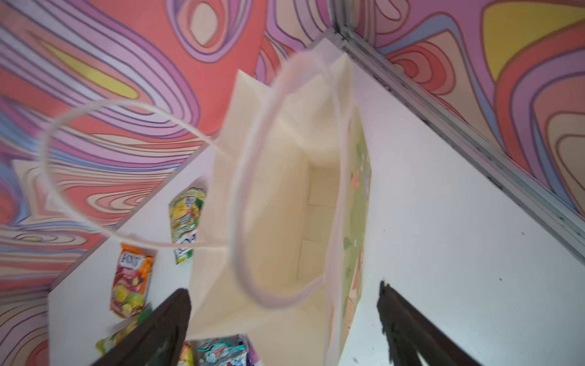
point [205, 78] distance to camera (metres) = 0.46
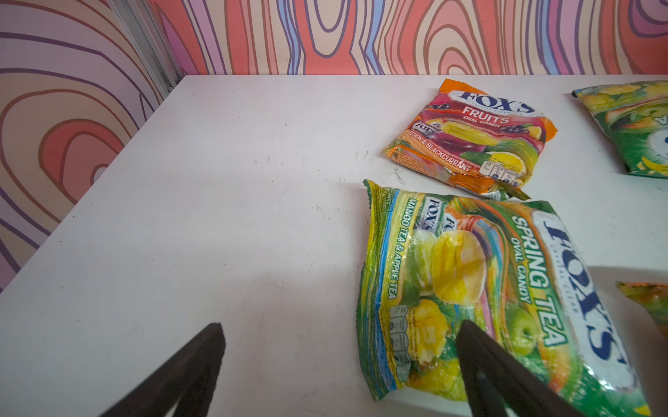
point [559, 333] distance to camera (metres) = 0.12
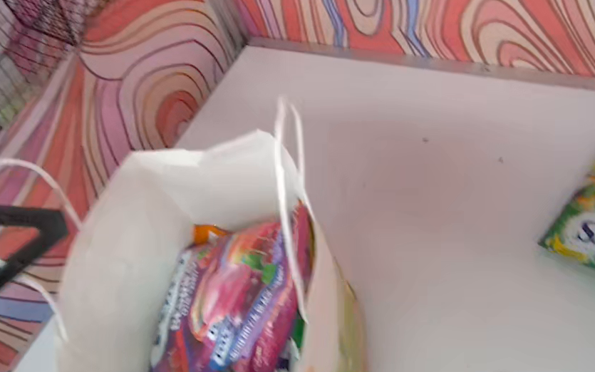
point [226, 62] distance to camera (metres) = 0.92
